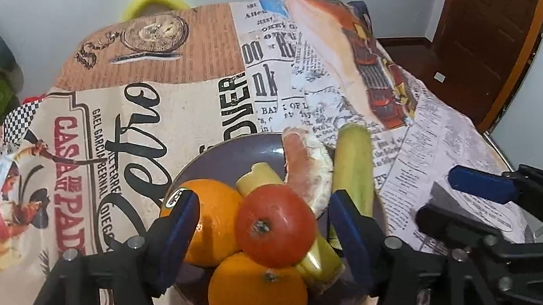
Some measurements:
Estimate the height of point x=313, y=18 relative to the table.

1.4 inches

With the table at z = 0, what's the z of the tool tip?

3.2 inches

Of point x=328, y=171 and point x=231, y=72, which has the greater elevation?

point x=328, y=171

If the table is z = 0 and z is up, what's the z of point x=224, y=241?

1.7 inches

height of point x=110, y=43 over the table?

1.8 inches

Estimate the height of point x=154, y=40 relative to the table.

1.0 inches

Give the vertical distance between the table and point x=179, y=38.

0.7 inches

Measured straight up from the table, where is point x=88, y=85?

0.9 inches

